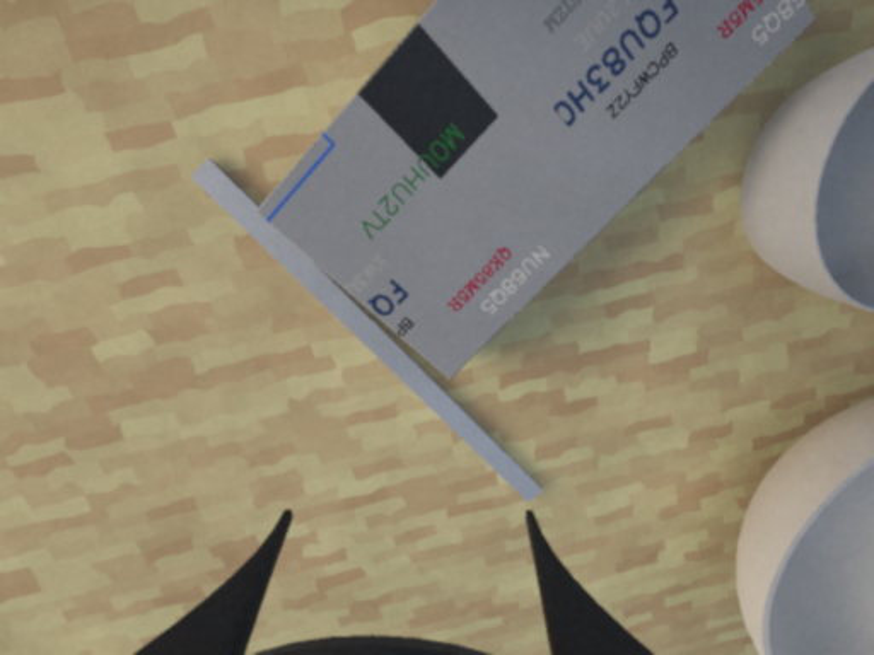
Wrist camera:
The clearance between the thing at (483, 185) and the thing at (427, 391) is 0.2 inches.
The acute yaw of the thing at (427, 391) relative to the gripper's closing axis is 49°.
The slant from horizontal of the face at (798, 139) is 85°.
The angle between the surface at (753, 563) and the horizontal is 74°.
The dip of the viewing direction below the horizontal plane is 71°.
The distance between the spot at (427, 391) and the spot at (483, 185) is 4.8 inches.
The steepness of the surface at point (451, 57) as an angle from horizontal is 0°.
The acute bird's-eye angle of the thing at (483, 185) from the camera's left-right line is 46°.
